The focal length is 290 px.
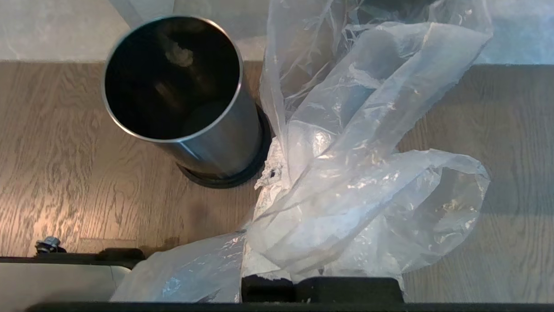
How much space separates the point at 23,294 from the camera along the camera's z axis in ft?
1.268

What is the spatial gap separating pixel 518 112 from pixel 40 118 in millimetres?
1152

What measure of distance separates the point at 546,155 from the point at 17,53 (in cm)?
132.9

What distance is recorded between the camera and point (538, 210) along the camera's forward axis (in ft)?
2.082

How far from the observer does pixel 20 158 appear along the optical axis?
693 millimetres

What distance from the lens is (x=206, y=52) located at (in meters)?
0.481

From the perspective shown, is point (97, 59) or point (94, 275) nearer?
point (94, 275)

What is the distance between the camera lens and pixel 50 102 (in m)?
0.730

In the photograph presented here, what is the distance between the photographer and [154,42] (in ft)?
1.485

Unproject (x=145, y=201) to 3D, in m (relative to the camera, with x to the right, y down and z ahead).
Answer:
(-0.293, 0.102, 0.654)

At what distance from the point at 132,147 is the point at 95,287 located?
1.217 feet

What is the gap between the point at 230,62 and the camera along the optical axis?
1.530 feet

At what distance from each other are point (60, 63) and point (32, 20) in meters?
0.171

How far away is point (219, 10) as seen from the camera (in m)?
0.779

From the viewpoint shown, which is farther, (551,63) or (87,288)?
(551,63)

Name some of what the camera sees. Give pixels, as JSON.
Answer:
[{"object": "trash bag", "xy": [350, 172]}]

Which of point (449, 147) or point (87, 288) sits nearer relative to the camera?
point (87, 288)

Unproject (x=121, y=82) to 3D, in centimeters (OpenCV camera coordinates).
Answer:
(-22.9, -10.8, 43.0)
